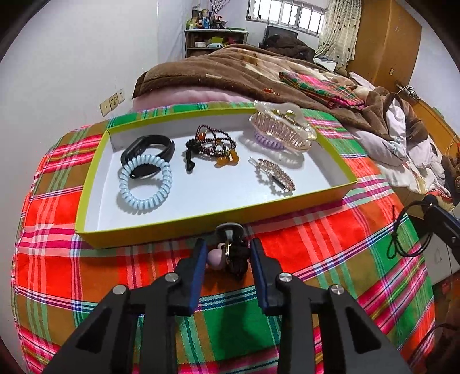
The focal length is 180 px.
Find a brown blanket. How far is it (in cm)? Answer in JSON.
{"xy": [241, 69], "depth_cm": 47.8}
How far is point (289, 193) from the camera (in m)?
0.18
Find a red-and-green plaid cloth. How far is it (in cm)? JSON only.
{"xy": [328, 92], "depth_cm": 46.0}
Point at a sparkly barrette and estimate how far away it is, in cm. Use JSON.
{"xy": [269, 168], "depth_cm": 19.1}
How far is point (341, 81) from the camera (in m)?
0.76
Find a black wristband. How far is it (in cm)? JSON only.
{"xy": [141, 143], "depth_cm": 18.7}
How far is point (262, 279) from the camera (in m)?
0.08
